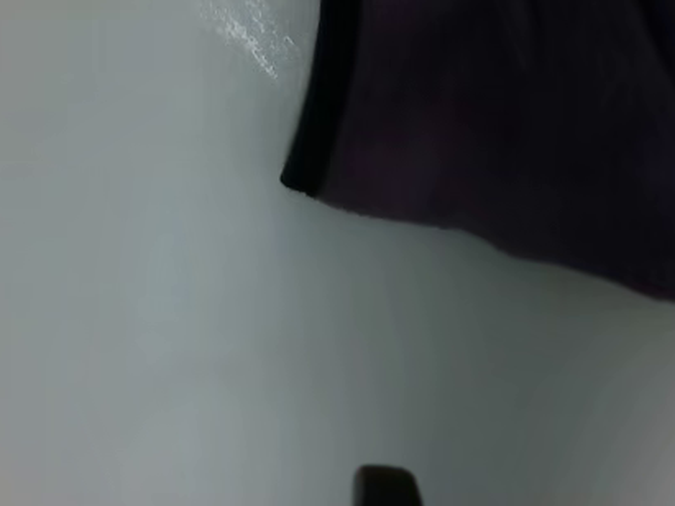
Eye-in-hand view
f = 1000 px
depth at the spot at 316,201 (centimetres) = 25.7
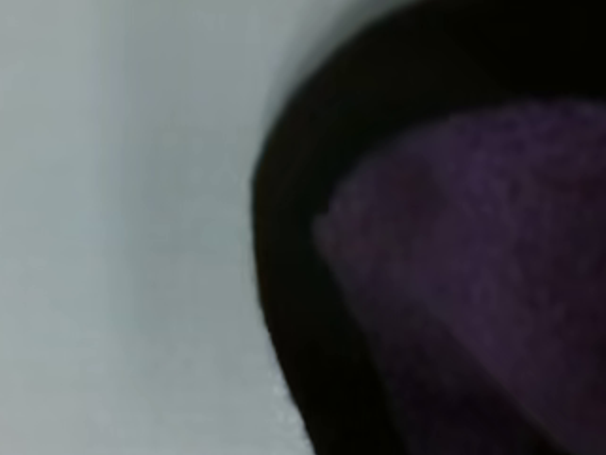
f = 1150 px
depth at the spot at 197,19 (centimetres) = 11.3
